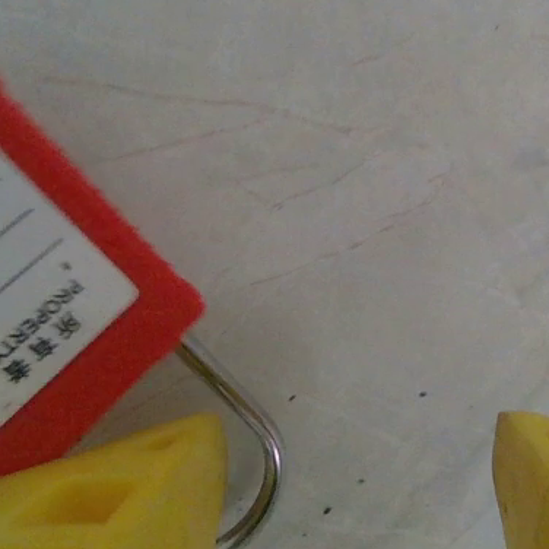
What's the distance to the labelled red padlock seen at (5, 276) from the camera position? No need to be exact. Answer in a sentence.
From the viewpoint of this photo, the labelled red padlock seen at (5, 276) is 3 inches away.
Checking alignment with the labelled red padlock seen at (5, 276): does the arm go left or right? Answer in a sentence.
Relative to the end effector, the labelled red padlock seen at (5, 276) falls on the left.
